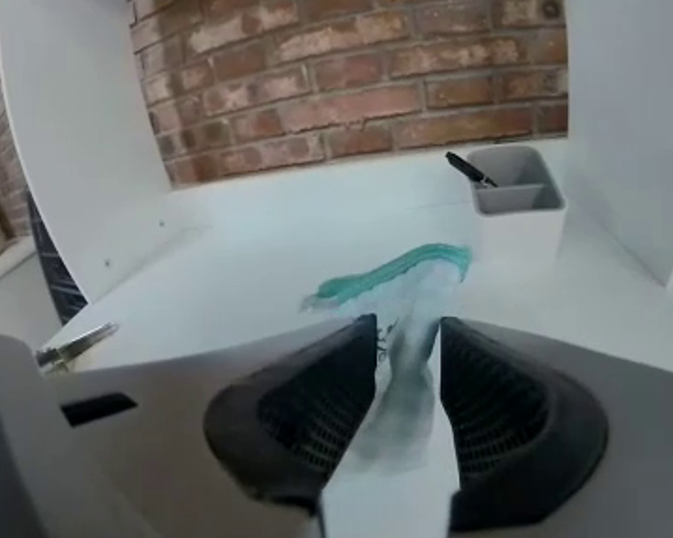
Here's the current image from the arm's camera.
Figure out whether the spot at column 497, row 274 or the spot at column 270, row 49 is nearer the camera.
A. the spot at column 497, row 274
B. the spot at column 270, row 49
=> A
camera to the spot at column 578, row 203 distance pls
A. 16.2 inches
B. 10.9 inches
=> B
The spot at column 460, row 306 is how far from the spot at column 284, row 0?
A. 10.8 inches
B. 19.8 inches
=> B
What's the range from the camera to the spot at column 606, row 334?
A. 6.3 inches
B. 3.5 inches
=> A
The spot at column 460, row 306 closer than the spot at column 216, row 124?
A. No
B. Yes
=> B
